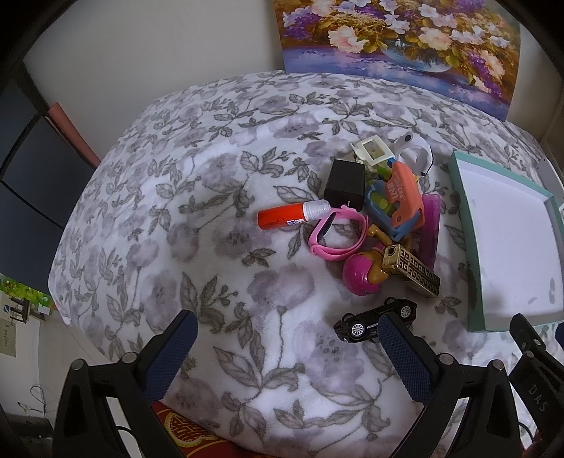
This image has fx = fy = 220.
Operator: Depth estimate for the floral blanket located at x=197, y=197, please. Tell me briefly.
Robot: Somewhere near 27.5cm.
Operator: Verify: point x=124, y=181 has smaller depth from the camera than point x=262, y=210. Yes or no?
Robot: no
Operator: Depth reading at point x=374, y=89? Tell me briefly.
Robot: 32.3cm.
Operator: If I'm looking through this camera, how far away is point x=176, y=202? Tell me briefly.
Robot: Around 27.9cm.
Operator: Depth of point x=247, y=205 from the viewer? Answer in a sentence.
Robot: It's 25.4cm away.
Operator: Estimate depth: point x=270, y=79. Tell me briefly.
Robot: 39.6cm.
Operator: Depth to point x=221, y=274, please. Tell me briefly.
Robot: Looks like 22.5cm.
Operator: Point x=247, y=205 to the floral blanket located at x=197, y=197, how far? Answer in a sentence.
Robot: It comes to 8.0cm.
